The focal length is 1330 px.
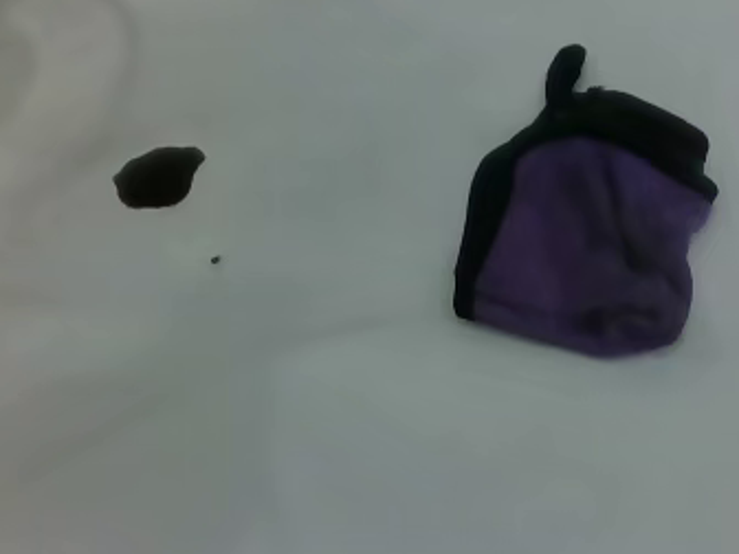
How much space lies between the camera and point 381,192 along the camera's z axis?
0.61m

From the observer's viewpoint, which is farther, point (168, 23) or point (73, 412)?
point (168, 23)

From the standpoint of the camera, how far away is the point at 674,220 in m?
0.56

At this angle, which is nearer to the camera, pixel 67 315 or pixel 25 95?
pixel 67 315

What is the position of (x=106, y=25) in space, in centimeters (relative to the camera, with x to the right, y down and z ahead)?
(-13.1, -12.5, 68.5)

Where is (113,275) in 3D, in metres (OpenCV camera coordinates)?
(-0.112, 0.000, 0.593)

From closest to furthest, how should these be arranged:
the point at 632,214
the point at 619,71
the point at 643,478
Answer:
the point at 643,478 < the point at 632,214 < the point at 619,71

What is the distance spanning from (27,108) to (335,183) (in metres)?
0.16

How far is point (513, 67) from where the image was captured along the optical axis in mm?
644

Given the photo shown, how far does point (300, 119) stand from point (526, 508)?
0.746 ft

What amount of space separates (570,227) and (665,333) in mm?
65

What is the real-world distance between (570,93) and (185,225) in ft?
0.62

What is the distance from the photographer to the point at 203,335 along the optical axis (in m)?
0.57

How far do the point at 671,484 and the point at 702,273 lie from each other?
0.336 feet

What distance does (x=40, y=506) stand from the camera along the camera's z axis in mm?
530

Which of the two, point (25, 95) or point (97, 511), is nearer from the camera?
point (97, 511)

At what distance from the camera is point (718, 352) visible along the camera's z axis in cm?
54.2

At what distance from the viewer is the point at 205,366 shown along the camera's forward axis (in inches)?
22.08

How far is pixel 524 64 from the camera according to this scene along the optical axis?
2.114 feet

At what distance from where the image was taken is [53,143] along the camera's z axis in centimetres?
64.1

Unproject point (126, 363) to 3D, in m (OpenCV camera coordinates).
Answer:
(-0.102, 0.037, 0.565)

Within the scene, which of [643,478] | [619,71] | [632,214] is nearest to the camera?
[643,478]

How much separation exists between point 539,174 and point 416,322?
86 mm
